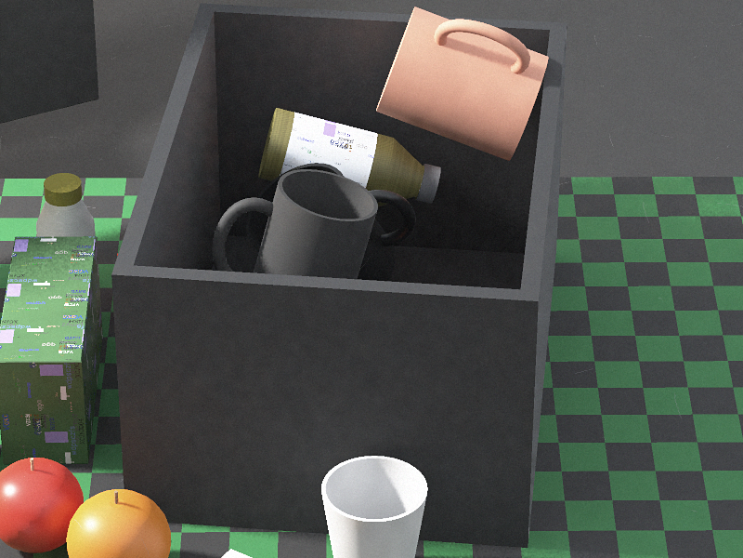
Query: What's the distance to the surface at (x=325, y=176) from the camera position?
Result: Looking through the camera, the surface at (x=325, y=176) is about 2.13 m away.
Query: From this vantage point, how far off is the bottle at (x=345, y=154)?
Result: The range from the camera to the bottle at (x=345, y=154) is 2.24 m.
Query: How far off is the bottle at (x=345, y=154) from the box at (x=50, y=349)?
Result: A string stretched from the box at (x=50, y=349) to the bottle at (x=345, y=154) would measure 0.29 m.
